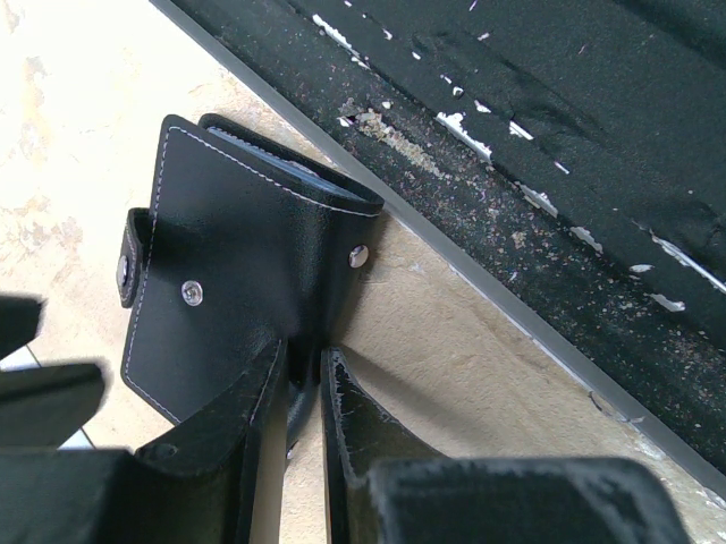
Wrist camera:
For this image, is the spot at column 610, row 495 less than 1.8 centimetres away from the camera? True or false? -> false
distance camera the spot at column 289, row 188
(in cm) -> 13.0 centimetres
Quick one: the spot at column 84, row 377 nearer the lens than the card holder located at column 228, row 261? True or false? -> true
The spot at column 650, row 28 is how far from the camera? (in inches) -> 3.9 inches
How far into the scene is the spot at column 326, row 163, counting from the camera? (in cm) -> 14.5 centimetres
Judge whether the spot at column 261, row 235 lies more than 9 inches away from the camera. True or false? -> false
